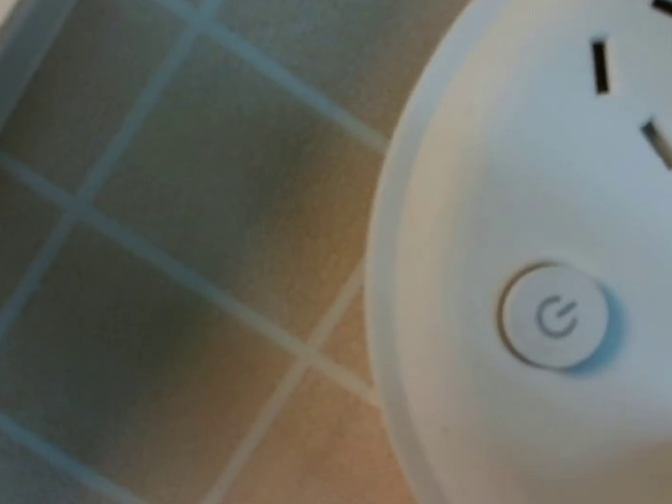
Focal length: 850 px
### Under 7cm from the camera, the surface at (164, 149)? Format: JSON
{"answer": false}

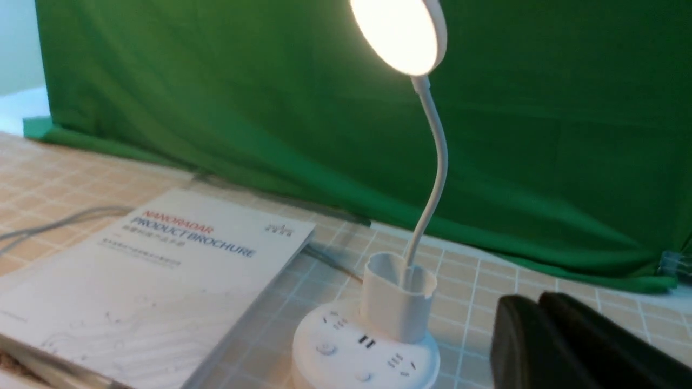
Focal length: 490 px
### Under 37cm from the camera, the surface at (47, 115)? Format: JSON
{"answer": false}

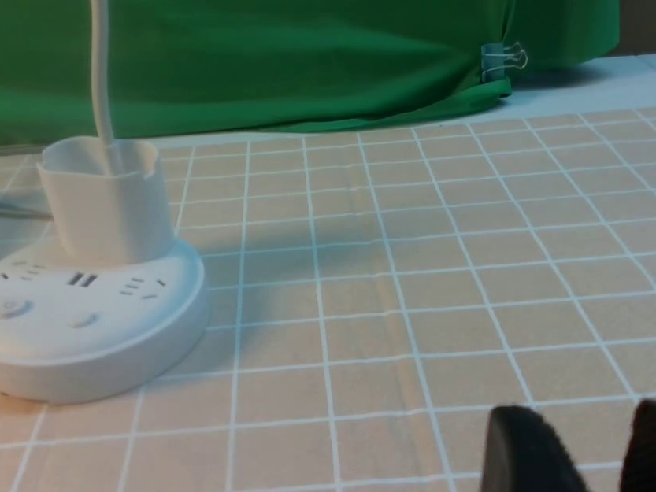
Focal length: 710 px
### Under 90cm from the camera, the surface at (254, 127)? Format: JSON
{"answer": true}

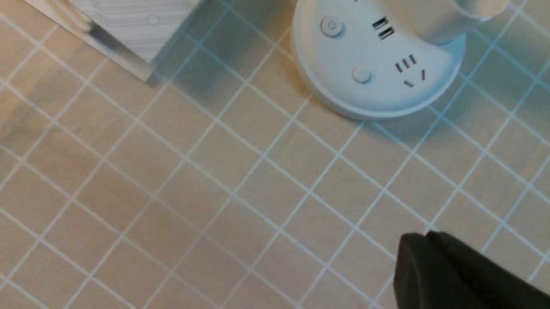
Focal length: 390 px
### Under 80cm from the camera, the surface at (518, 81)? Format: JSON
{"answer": true}

